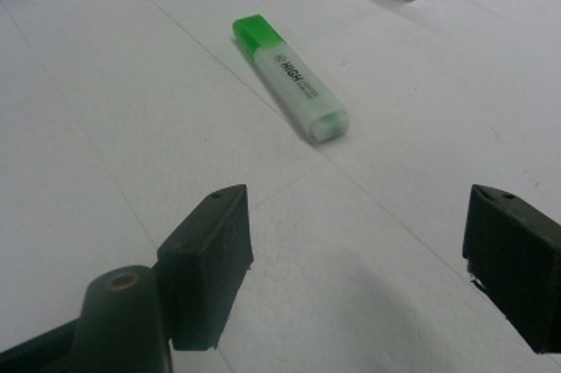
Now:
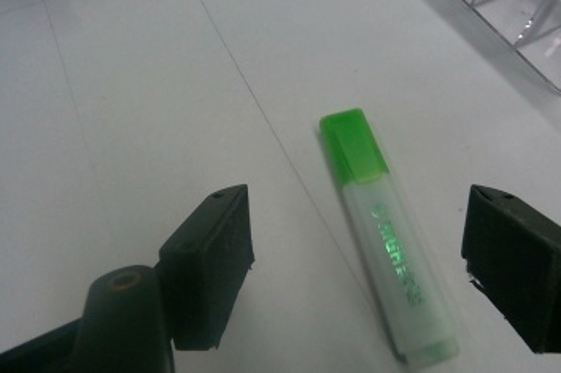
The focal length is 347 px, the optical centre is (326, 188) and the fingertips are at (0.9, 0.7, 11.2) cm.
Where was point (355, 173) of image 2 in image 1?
[261, 44]
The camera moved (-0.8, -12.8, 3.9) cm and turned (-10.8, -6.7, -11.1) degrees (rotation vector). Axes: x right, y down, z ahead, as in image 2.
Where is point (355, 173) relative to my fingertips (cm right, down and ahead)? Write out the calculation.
Match in image 1: (261, 44)
Lens distortion: small
Without the rotation = (261, 44) rotated by (10.8, 6.7, 11.1) degrees = (336, -45)
Shift in y = -45 - 173 = -218 px
Pixels from centre = -45 - 188 = -233 px
Depth = (focal length * move down - pixels from centre * move ahead) / shift = (347 * (-12.8) - (-233) * 3.9) / (-218) = (-4441.6 - (-908.7)) / (-218) = -3532.9 / (-218) = 16.2 cm
Right of the camera = (x - centre x) * depth / focal length = (355 - 326) * 16.2 / 347 = 1.4 cm
Down from the camera = (y - centre y) * depth / focal length = (173 - 188) * 16.2 / 347 = -0.7 cm
Offset = (right, down, depth) - fingertips = (1.4, -0.7, 16.2) - (0.9, 0.7, 11.2) = (0.5, -1.4, 5.0) cm
If I closed now, would that point be between the fingertips? no
